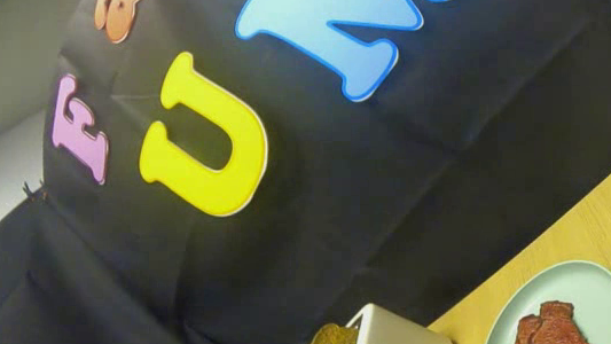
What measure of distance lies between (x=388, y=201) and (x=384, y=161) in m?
0.082

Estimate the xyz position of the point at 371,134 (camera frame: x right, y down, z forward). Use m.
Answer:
(0.106, -0.070, 0.605)

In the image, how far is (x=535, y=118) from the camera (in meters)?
0.480

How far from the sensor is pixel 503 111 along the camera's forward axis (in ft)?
1.643

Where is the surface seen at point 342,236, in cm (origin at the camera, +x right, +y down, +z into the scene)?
(6.8, 13.8, 68.8)

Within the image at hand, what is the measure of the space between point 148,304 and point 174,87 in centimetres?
63.7

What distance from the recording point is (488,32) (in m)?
0.474

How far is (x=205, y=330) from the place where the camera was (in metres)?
0.933

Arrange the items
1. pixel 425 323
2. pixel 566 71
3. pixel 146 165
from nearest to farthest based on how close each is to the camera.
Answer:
1. pixel 566 71
2. pixel 425 323
3. pixel 146 165

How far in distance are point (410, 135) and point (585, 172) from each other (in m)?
0.293

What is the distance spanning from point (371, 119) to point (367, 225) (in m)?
0.215

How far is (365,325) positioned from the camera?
0.463m

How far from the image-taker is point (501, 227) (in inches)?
21.80

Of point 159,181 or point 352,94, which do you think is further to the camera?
point 159,181

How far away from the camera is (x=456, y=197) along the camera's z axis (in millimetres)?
574

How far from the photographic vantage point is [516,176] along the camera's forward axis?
1.704 ft

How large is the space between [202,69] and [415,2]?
1.366ft

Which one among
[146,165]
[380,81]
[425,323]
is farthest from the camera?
[146,165]

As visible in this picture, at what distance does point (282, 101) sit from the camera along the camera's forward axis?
2.149 feet

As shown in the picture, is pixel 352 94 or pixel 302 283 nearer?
pixel 352 94

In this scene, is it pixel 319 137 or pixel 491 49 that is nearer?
pixel 491 49

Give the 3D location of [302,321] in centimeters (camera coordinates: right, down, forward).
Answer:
(-2.5, 38.3, 80.0)

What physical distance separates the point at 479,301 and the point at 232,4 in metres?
0.768
